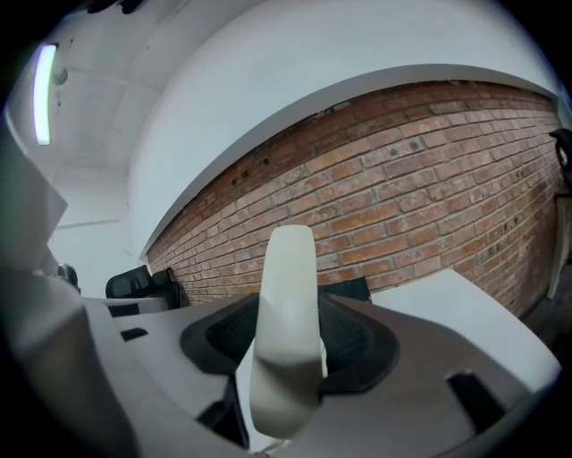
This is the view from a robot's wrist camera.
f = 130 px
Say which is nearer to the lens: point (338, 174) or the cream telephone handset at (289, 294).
The cream telephone handset at (289, 294)
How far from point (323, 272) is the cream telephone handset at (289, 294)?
Around 0.44 m
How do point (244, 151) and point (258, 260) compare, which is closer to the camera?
Point (244, 151)
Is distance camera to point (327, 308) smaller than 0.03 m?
No
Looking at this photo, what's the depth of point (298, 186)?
Around 0.50 m
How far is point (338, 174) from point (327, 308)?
Around 0.45 m
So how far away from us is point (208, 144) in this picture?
Around 0.47 m
